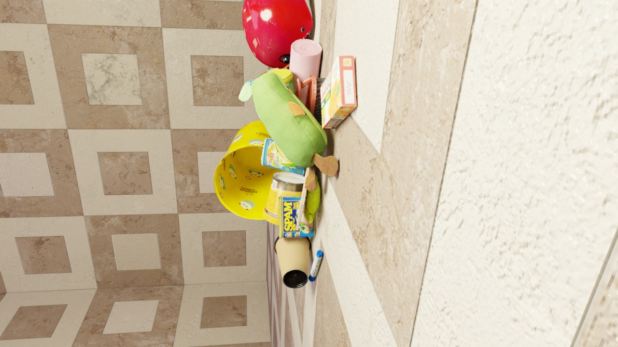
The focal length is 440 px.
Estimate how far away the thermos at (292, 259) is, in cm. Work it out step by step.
Opposite edges: (292, 237), (292, 288)
Physical size parallel to the image plane ≈ 12.3 cm
Size in the image = 288 - 237 = 51 px
Distance = focal length * physical size / size in the image = 440 * 12.3 / 51 = 106.1 cm
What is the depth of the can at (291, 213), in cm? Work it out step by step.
Opposite edges: (296, 196), (296, 237)
Physical size parallel to the image plane ≈ 9.8 cm
Size in the image = 237 - 196 = 41 px
Distance = focal length * physical size / size in the image = 440 * 9.8 / 41 = 105.2 cm
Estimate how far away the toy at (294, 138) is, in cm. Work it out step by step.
Opposite edges: (257, 77), (332, 177)
Physical size parallel to the image plane ≈ 23.5 cm
Size in the image = sqrt((332 - 257)^2 + (177 - 77)^2) = 125 px
Distance = focal length * physical size / size in the image = 440 * 23.5 / 125 = 82.7 cm
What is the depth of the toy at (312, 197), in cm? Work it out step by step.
Opposite edges: (316, 176), (310, 224)
Physical size parallel to the image plane ≈ 10.7 cm
Size in the image = sqrt((316 - 310)^2 + (224 - 176)^2) = 48 px
Distance = focal length * physical size / size in the image = 440 * 10.7 / 48 = 98.1 cm
